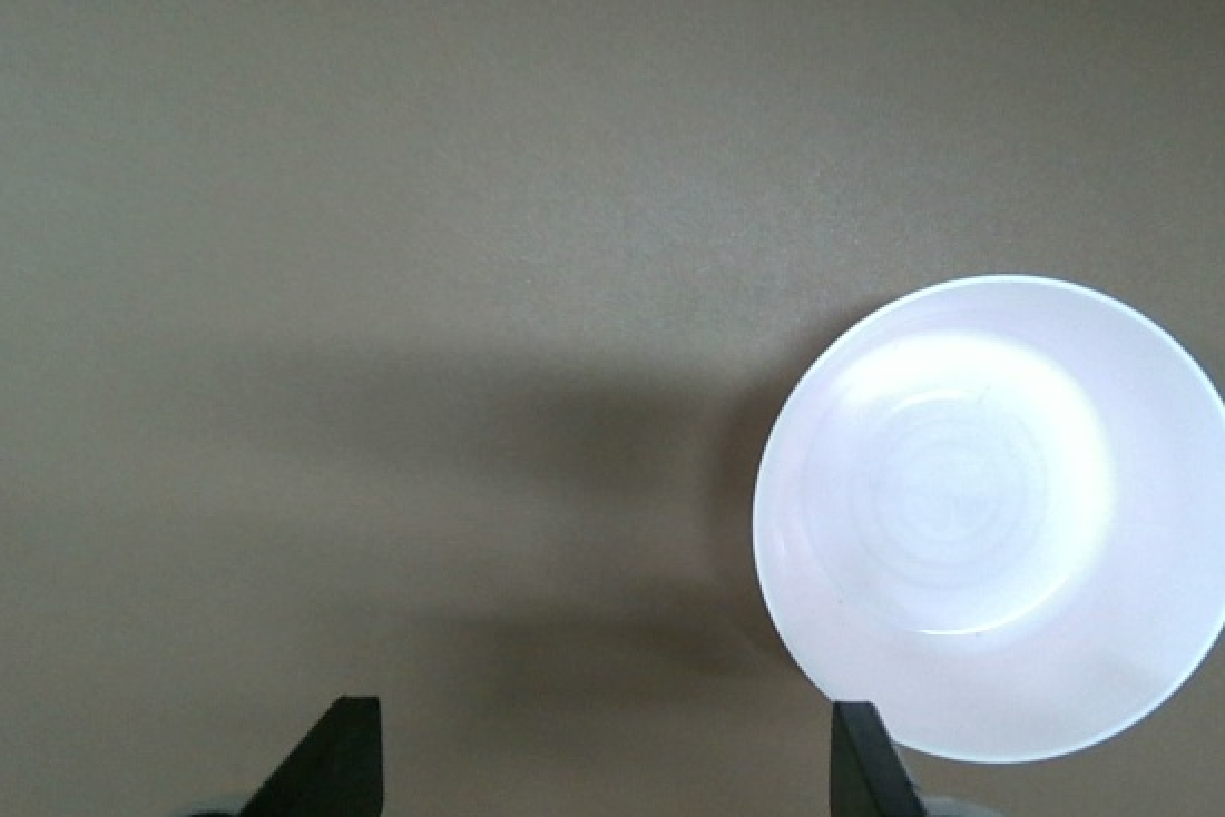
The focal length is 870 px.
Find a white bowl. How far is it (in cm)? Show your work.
Pixel: (1003, 490)
Endpoints: (1001, 277), (1001, 760)
Span in pixels = 760 - 277 = 483 px
Real span ≈ 12.4 cm
Depth = focal length · real span / span in pixels = 870 · 12.4 / 483 = 22.3 cm
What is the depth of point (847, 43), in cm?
23.8
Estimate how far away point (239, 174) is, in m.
0.244
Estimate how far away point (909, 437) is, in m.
0.245
